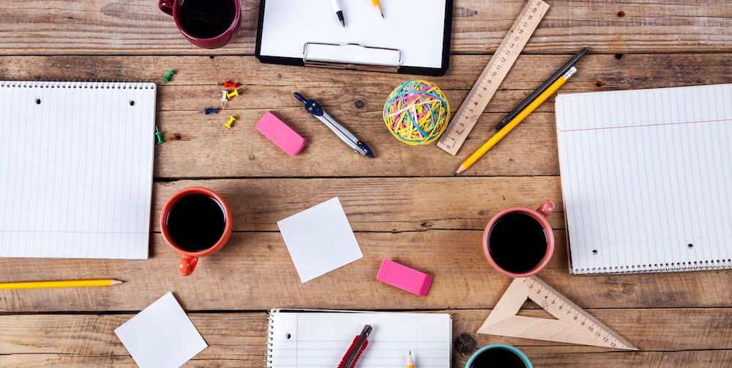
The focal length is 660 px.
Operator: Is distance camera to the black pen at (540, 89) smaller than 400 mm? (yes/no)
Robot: no
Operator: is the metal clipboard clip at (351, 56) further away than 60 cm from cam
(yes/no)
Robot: yes
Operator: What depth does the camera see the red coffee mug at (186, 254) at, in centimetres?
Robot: 72.4 cm
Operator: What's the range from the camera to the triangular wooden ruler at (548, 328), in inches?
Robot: 30.8 in
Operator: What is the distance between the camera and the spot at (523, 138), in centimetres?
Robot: 80.1 cm
